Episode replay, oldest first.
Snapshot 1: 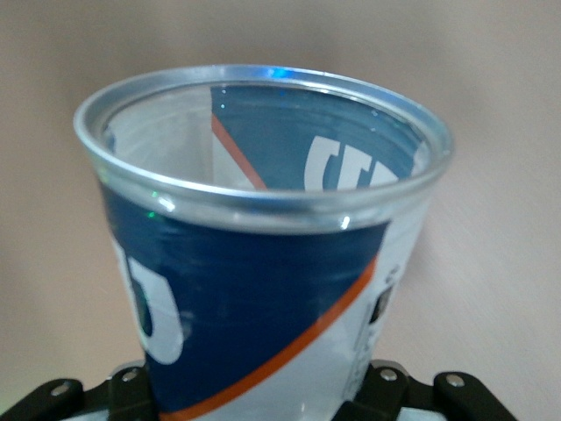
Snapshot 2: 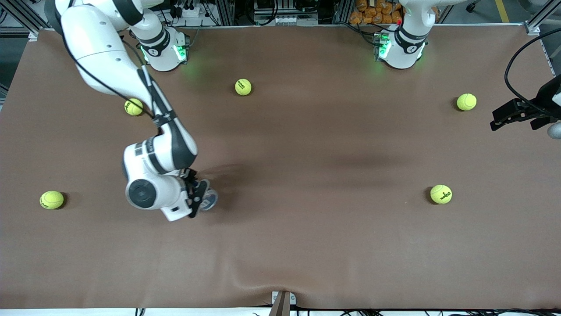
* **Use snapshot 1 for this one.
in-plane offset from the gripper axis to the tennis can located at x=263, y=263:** Right: 1 cm / up: 6 cm
